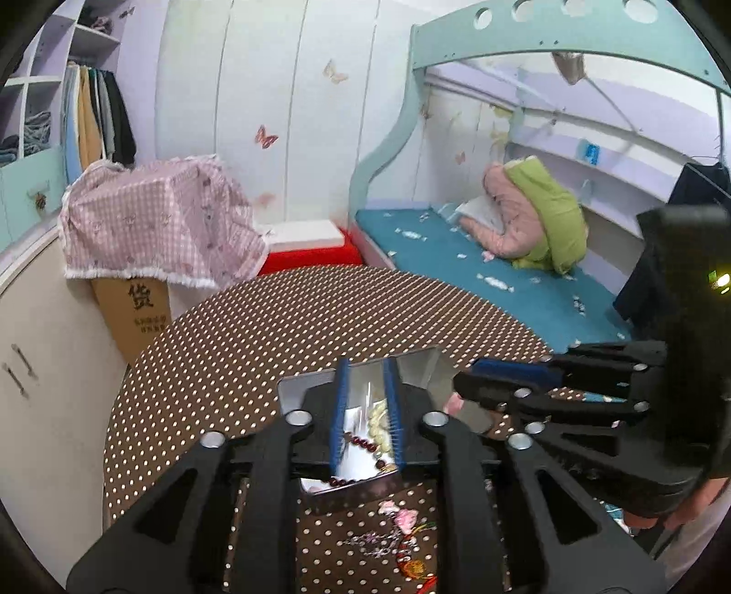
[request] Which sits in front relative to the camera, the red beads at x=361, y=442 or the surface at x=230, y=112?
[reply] red beads at x=361, y=442
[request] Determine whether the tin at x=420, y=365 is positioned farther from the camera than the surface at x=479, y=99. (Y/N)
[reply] N.
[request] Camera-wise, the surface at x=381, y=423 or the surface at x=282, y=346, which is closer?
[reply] surface at x=381, y=423
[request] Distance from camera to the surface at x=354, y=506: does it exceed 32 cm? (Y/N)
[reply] N.
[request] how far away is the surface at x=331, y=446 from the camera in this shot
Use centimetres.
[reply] 6.8
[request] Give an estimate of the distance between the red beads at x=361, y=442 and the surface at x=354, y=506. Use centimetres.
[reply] 6.0
